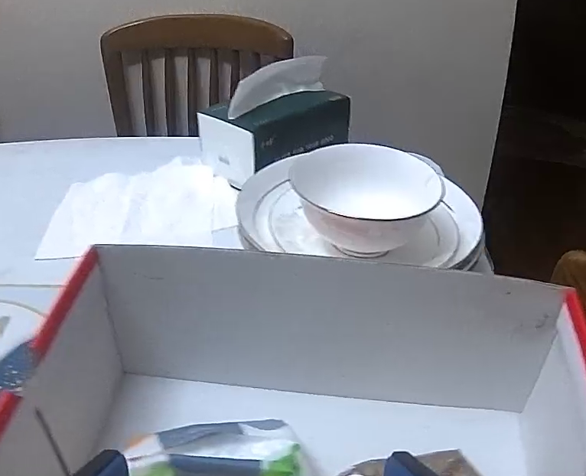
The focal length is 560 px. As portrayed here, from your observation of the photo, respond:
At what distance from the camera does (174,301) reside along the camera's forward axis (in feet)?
1.08

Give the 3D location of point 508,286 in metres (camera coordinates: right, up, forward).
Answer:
(0.118, -0.024, 0.297)

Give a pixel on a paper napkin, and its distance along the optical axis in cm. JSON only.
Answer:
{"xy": [141, 211], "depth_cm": 54.4}

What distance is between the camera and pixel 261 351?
345mm

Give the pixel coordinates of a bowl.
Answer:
[366, 203]

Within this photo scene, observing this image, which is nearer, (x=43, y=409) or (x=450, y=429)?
(x=43, y=409)

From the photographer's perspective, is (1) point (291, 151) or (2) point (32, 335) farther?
(1) point (291, 151)

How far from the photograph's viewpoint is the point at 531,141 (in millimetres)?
2538

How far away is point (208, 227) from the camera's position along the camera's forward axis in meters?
0.53

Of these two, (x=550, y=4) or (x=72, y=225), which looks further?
(x=550, y=4)

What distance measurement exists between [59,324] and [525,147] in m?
2.56

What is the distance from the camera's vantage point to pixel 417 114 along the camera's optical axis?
1327 mm

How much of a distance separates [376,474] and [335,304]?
9.7 cm

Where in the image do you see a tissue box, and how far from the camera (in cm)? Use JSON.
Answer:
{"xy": [275, 128], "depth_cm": 55.1}

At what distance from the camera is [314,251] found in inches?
17.60

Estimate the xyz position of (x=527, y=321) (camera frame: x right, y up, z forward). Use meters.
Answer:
(0.135, -0.044, 0.306)

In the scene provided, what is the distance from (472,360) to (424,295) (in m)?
0.06

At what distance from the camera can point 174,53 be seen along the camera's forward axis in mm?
1254

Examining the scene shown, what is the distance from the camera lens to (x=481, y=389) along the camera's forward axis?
339 millimetres

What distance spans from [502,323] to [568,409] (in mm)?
65
